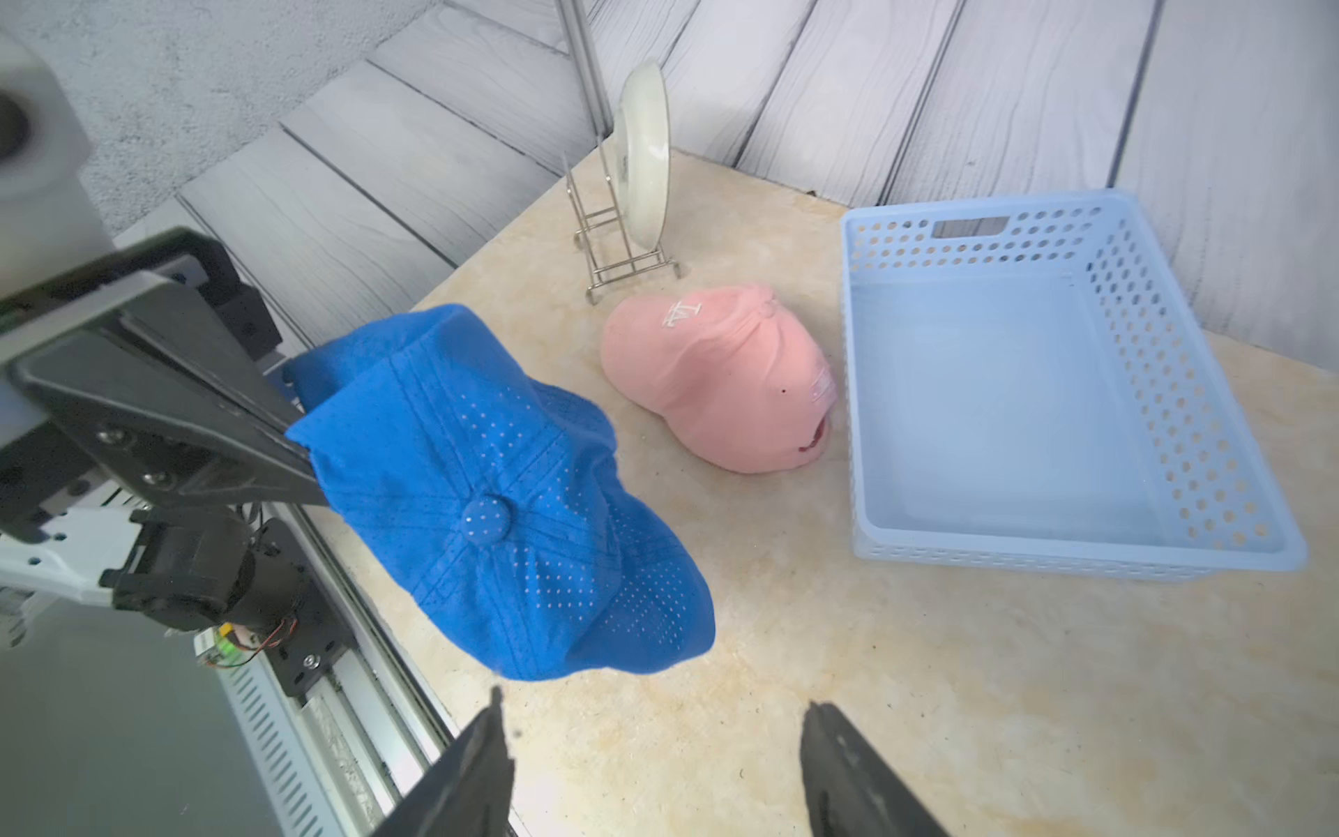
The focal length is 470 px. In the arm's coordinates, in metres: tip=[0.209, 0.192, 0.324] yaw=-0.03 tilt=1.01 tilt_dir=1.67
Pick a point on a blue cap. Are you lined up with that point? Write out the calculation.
Blue cap: at (462, 460)
Where the gripper would land if it went straight down: (742, 734)
Gap right in the image ~ -0.065 m
Gap up in the image ~ 0.064 m
Image right, in the arm's axes = (cos(yaw), sin(yaw)) = (cos(-0.03), sin(-0.03)) = (1.000, -0.030)
Image up, in the arm's axes = (-sin(yaw), cos(yaw)) = (0.030, 1.000)
Move = gap right * image right + gap up * image up = -0.065 * (1.000, -0.030) + 0.064 * (0.030, 1.000) = (-0.063, 0.066) m
Goal = tip + move = (0.209, 0.192) + (-0.063, 0.066) = (0.146, 0.258) m
Length of the move = sqrt((-0.063)**2 + 0.066**2) = 0.091 m
Lined up (within 0.02 m)? 0.091 >= 0.02, so no
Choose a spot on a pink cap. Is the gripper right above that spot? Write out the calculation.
Pink cap: at (713, 356)
Where the gripper would land if it went straight down: (742, 734)
Gap right in the image ~ 0.001 m
Gap up in the image ~ 0.275 m
Image right, in the arm's axes = (cos(yaw), sin(yaw)) = (cos(-0.03), sin(-0.03)) = (1.000, -0.030)
Image up, in the arm's axes = (-sin(yaw), cos(yaw)) = (0.030, 1.000)
Move = gap right * image right + gap up * image up = 0.001 * (1.000, -0.030) + 0.275 * (0.030, 1.000) = (0.009, 0.275) m
Goal = tip + move = (0.209, 0.192) + (0.009, 0.275) = (0.218, 0.467) m
Length of the move = sqrt(0.009**2 + 0.275**2) = 0.275 m
Lined up (within 0.02 m)? 0.275 >= 0.02, so no
